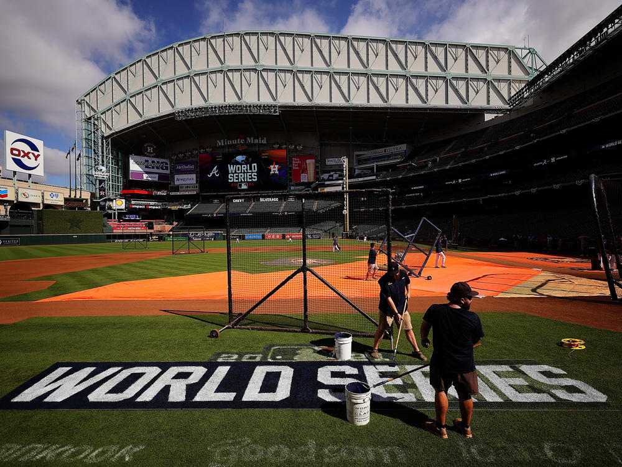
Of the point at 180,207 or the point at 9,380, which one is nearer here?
the point at 9,380

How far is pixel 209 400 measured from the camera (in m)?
4.51

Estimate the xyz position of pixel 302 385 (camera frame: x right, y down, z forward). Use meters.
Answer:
(-0.14, 2.59, 4.92)

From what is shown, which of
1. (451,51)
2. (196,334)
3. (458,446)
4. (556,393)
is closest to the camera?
(458,446)

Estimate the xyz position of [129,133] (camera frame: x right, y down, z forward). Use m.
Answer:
(-40.74, -22.43, 64.75)

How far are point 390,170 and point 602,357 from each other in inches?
2323

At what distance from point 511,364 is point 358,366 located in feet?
9.57

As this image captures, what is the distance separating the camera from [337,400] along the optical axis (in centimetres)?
450

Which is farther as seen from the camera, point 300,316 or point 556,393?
point 300,316

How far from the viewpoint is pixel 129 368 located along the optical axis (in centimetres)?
556

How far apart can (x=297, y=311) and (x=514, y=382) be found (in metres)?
6.22

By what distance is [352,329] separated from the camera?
25.5 ft

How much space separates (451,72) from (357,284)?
59.6 m

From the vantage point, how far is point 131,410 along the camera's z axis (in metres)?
4.29

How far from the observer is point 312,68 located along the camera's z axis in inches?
2233

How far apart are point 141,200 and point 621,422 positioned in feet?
259

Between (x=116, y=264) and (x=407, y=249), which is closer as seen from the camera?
(x=407, y=249)

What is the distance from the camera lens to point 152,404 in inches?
174

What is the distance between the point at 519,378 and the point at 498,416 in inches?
53.6

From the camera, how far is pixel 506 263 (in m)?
19.9

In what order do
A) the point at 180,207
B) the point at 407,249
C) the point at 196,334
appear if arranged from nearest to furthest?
the point at 196,334 < the point at 407,249 < the point at 180,207

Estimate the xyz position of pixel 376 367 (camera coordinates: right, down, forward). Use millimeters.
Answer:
(1269, 2593, 5574)

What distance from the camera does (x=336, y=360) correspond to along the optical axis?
586cm
